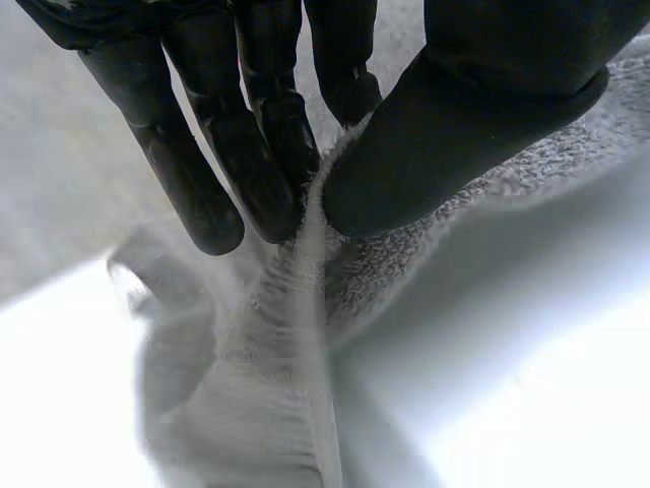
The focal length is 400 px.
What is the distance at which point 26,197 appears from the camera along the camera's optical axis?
1.659 feet

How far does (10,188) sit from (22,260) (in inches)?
3.81

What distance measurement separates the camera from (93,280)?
508 millimetres

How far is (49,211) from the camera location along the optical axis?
521 mm

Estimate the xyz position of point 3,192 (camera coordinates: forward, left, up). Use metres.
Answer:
(0.493, 0.402, 0.068)

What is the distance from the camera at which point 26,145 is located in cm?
48.9

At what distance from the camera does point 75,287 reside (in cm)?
50.8

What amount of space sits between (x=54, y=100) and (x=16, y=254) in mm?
207

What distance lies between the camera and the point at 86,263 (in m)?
0.559

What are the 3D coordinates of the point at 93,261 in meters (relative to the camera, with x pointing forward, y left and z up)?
(0.561, 0.329, -0.020)

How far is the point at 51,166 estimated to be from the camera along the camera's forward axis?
1.661 feet

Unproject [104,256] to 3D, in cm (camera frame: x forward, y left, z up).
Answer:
(56.6, 31.7, -1.3)

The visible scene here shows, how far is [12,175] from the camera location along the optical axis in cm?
49.2

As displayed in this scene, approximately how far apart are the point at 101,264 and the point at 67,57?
263 millimetres

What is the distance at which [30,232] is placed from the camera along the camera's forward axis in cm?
51.9
